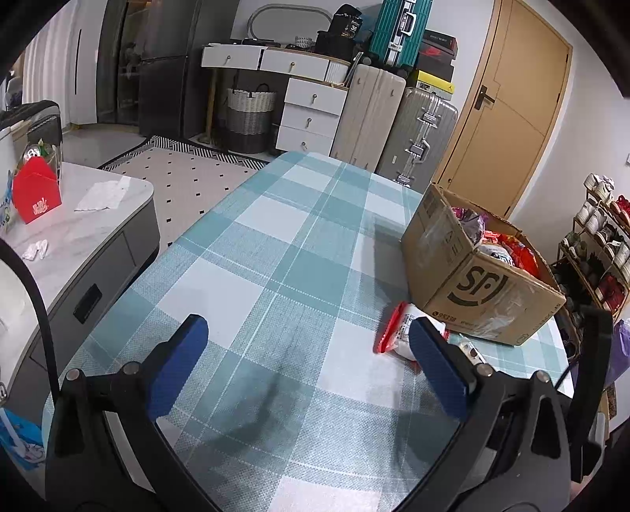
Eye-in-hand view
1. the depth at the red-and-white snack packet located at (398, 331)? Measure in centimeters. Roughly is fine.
20 cm
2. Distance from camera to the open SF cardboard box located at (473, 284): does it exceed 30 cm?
no
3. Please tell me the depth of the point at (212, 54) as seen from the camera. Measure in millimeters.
1082 mm
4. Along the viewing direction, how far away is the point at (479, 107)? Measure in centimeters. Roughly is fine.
130 cm
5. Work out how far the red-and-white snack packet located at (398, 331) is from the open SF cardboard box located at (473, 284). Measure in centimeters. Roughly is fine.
8 cm
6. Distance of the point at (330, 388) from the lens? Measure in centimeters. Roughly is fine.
17 cm
